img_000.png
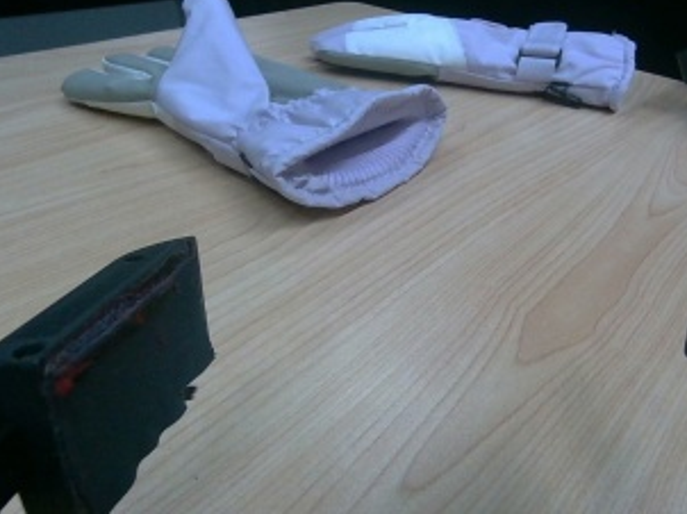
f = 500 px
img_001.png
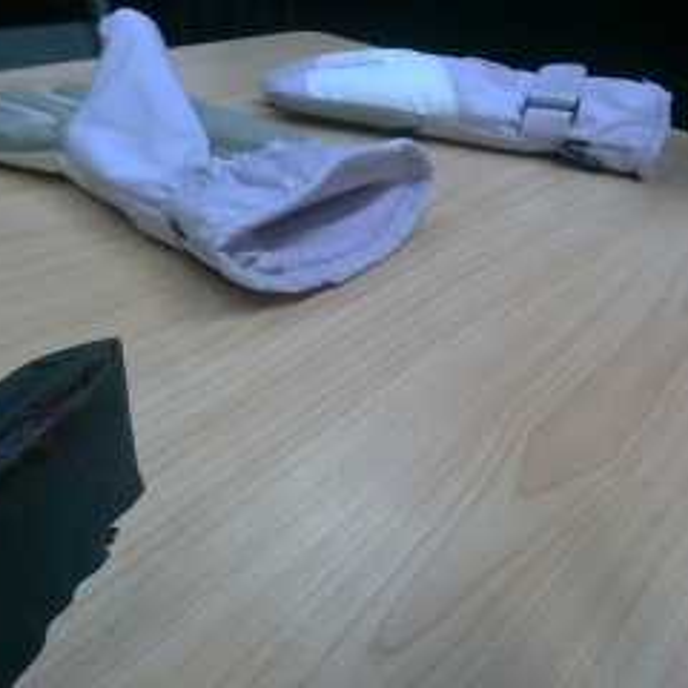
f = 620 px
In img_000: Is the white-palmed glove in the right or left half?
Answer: right
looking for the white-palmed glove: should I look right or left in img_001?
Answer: right
